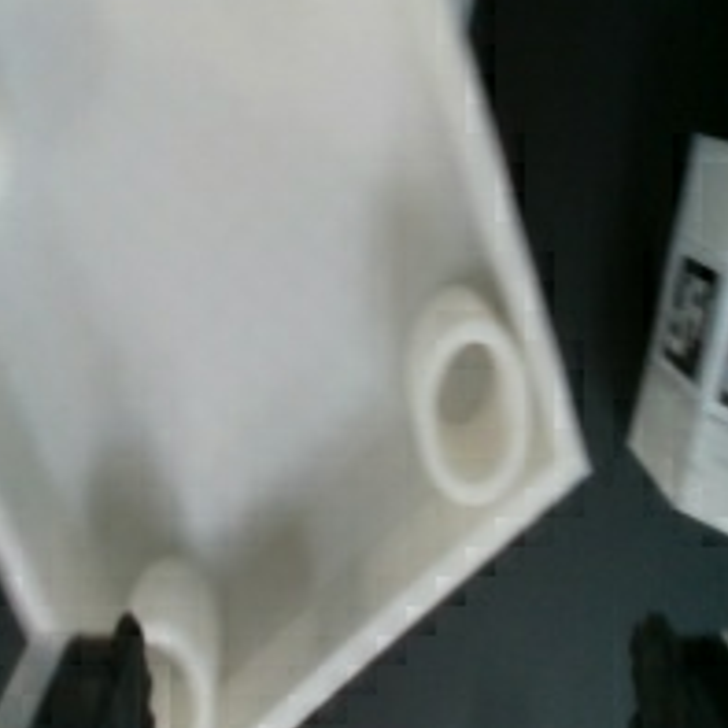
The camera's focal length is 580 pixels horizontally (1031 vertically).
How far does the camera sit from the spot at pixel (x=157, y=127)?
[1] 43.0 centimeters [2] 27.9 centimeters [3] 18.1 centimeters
[3]
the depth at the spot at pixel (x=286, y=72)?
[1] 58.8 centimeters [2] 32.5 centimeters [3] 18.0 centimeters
[3]
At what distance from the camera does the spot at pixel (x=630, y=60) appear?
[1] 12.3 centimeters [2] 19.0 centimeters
[2]
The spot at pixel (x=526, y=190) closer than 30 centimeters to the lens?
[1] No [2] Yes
[2]
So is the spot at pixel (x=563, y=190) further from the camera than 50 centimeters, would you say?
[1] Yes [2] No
[2]
